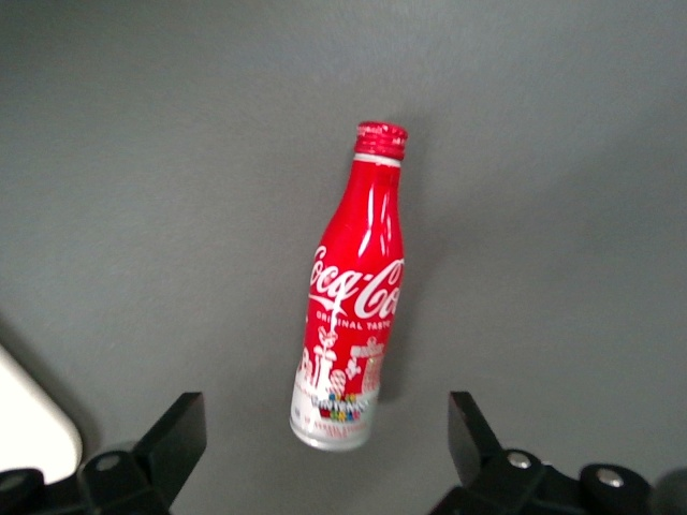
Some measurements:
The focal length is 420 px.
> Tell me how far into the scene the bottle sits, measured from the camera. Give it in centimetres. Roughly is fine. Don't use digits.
twenty-one centimetres
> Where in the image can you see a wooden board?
wooden board not found
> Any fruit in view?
nope
